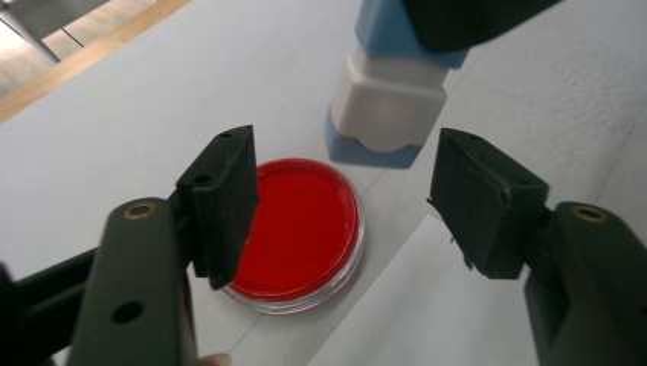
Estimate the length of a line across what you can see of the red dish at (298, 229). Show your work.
True size ≈ 7.6 cm
Opposite edges: (281, 313), (323, 163)
Size in pixels = sqrt((323 - 281)^2 + (313 - 163)^2) = 156 px
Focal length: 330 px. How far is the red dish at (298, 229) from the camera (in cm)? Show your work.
Distance = focal length * true size / size in pixels = 330 * 7.6 / 156 = 16.1 cm
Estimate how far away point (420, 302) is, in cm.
14.3
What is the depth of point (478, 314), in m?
0.14
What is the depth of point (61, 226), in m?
0.20
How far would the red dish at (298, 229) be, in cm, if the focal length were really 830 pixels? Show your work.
Distance = focal length * true size / size in pixels = 830 * 7.6 / 156 = 40.4 cm
